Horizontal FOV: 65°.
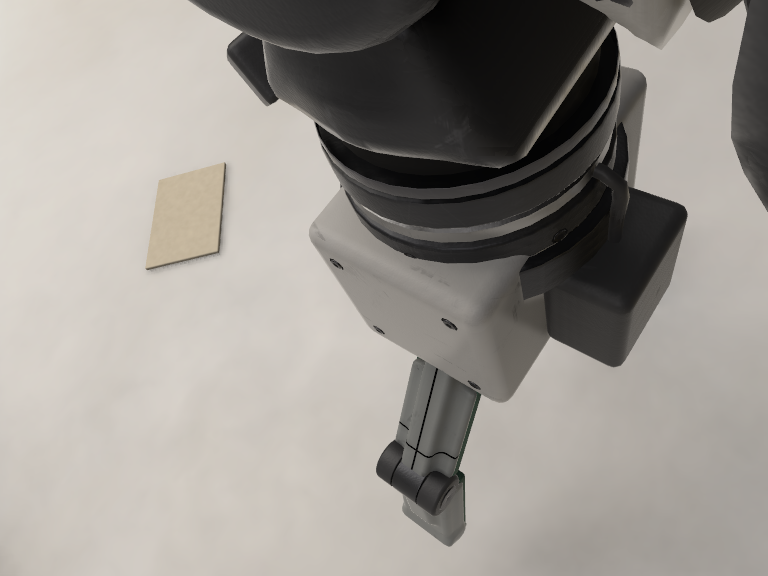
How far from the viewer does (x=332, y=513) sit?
320 millimetres

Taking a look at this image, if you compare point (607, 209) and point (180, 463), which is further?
point (180, 463)

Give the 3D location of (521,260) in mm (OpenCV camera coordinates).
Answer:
(29, -6, 126)

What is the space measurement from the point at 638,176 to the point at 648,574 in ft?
0.743

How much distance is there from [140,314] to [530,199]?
1.233ft

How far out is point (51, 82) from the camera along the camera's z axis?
618mm

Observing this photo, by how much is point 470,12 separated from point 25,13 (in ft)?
2.685

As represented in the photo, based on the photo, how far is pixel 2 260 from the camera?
0.498 m

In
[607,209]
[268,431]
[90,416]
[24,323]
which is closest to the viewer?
[607,209]

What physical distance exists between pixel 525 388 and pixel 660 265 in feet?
0.655

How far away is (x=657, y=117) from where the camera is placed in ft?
1.277

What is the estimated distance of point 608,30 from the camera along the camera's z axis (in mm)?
104

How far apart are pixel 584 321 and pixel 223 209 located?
363 millimetres

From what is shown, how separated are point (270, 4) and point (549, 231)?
0.237 feet

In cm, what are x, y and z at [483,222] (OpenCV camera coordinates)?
(1.9, -1.3, 11.5)

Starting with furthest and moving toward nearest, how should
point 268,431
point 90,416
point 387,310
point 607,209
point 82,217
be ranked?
1. point 82,217
2. point 90,416
3. point 268,431
4. point 387,310
5. point 607,209

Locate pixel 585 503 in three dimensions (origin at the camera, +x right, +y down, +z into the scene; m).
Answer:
(0.097, 0.104, 0.289)

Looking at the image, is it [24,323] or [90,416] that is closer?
[90,416]

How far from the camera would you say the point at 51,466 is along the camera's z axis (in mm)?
384

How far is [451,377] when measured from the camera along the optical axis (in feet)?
0.597

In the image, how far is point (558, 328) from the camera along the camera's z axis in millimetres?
156

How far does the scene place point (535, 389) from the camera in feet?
1.060

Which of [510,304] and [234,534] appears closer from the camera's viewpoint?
[510,304]
